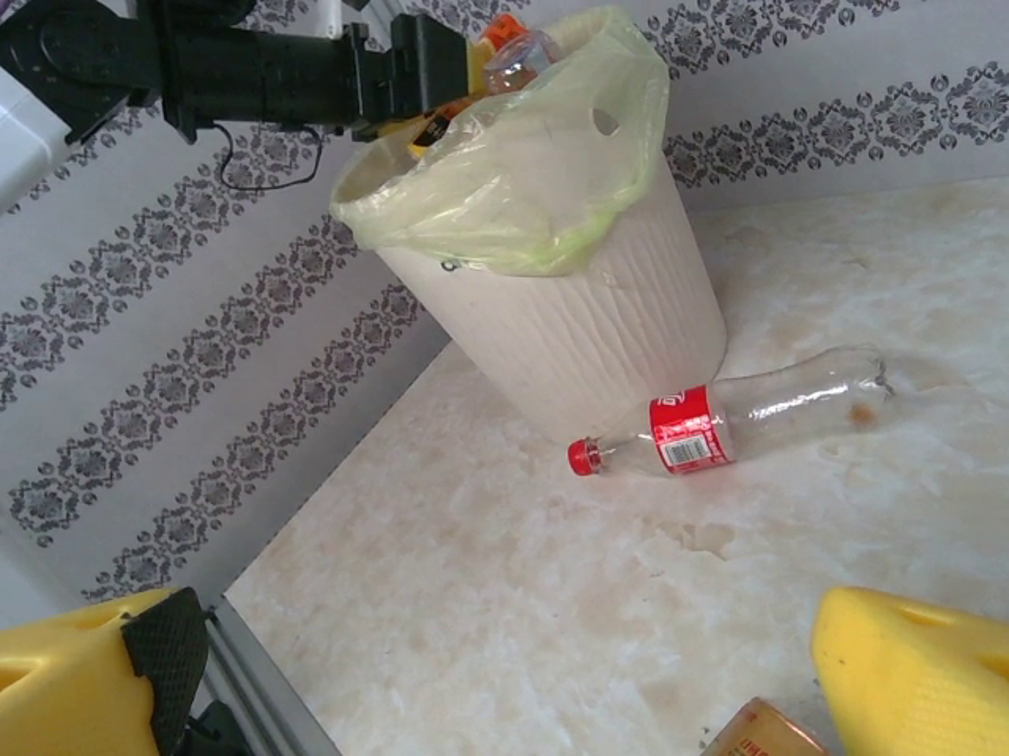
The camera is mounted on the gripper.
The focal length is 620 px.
The width across the red label at x=688, y=444 works out to 45 millimeters.
